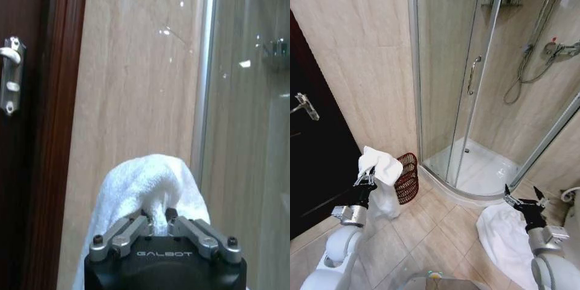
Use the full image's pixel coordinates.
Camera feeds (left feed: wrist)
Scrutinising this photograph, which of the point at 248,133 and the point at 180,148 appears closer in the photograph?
the point at 248,133

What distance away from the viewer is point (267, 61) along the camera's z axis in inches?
26.23

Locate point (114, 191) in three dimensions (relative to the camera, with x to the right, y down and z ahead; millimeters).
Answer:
(-32, 36, 210)

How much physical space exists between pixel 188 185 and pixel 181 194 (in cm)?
1.5

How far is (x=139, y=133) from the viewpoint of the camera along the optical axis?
645 millimetres

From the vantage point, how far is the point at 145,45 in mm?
652

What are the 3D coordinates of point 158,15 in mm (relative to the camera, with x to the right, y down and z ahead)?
(46, -333, 686)

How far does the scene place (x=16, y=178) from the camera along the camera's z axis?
0.52 m

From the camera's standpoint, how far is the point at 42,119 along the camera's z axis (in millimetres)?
470

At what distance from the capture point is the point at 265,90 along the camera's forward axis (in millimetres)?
663

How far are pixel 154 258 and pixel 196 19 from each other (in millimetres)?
842

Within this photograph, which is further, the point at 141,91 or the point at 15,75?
the point at 141,91

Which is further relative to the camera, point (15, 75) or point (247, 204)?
point (247, 204)

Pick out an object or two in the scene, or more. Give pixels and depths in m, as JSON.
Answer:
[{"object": "towel", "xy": [148, 182], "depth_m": 0.184}, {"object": "handle", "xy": [8, 53], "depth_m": 0.468}]

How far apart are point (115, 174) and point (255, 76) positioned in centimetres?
66.3

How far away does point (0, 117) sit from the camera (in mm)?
499

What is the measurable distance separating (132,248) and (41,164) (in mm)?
404

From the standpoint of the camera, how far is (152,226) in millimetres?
173
